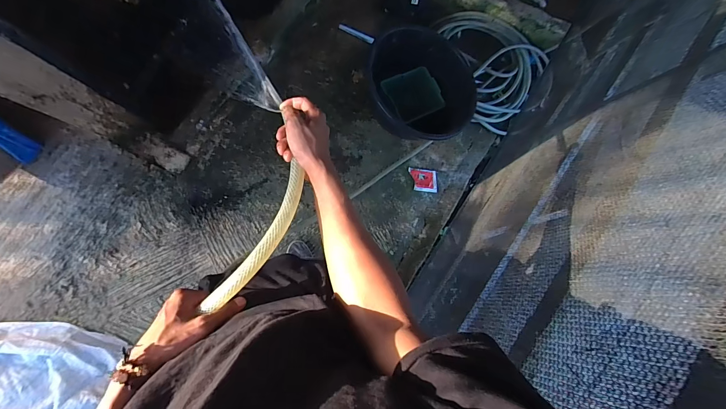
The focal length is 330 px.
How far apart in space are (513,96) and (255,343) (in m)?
2.10

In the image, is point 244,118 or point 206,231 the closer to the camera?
point 206,231

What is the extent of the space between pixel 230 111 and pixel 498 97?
59.17 inches

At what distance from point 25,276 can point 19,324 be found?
147 mm

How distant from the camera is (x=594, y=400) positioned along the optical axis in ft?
1.20

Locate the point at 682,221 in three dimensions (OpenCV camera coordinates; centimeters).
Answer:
(41.0, 2.2, 42.8)

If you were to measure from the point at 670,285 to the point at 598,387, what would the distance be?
145mm

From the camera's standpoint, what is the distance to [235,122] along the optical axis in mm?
1372

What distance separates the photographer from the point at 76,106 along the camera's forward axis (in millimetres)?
935

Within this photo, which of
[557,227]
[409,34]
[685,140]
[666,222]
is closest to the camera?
[666,222]

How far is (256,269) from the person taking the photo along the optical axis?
408 millimetres

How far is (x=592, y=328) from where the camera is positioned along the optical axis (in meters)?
0.43

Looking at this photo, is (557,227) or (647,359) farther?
(557,227)

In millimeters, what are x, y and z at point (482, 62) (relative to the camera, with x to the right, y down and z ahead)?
(699, -827, 1946)

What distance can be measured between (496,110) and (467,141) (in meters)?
0.31

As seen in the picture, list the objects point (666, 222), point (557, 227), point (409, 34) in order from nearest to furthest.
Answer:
1. point (666, 222)
2. point (557, 227)
3. point (409, 34)

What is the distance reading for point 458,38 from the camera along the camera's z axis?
1925mm

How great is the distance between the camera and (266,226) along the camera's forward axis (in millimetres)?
1336

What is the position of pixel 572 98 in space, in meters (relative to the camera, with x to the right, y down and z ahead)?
(1.266, -0.641, 2.018)

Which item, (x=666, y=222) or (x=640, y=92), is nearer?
(x=666, y=222)

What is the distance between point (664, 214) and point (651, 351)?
0.21 m

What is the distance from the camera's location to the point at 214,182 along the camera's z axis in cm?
130.6

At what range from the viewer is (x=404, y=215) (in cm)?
158.0
